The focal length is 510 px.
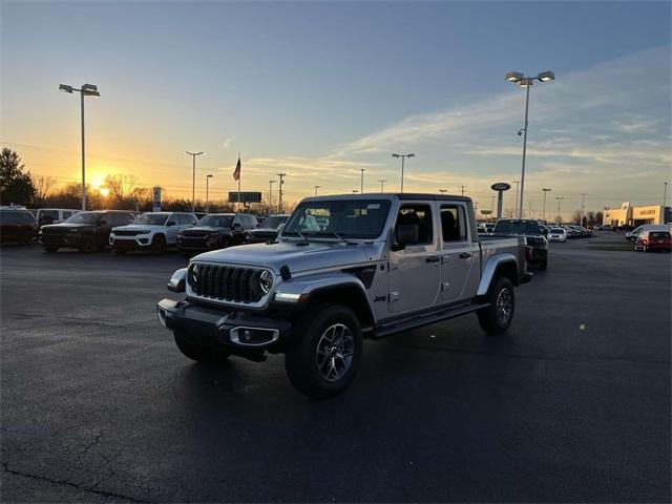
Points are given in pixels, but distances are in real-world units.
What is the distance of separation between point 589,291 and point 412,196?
353 inches

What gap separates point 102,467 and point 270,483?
3.89ft

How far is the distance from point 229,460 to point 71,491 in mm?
988

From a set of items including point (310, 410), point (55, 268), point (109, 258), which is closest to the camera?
point (310, 410)

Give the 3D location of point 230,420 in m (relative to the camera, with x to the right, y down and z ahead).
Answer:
(-0.89, 1.42, 4.28)

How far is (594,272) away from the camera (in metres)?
18.3

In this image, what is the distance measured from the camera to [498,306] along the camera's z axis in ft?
24.8

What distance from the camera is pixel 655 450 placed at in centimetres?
380

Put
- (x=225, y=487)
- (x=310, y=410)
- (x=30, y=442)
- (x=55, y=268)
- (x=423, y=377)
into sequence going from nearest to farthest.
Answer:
(x=225, y=487)
(x=30, y=442)
(x=310, y=410)
(x=423, y=377)
(x=55, y=268)

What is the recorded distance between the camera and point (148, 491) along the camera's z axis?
3.17m

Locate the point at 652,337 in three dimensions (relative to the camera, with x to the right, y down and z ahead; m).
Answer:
(4.78, 1.29, 7.64)

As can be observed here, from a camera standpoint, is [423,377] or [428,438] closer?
[428,438]

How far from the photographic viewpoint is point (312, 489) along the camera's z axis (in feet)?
10.6

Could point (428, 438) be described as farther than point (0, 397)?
No

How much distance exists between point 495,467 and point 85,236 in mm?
21753

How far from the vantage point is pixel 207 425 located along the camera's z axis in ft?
13.7

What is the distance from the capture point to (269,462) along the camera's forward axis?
140 inches

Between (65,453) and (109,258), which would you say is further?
(109,258)

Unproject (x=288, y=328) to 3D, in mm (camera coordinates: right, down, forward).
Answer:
(-419, 667, 4441)

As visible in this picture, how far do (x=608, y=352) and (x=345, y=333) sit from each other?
3.97 metres

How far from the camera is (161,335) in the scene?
7230 mm

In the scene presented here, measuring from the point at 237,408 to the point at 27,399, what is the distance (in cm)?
198

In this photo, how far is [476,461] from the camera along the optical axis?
142 inches
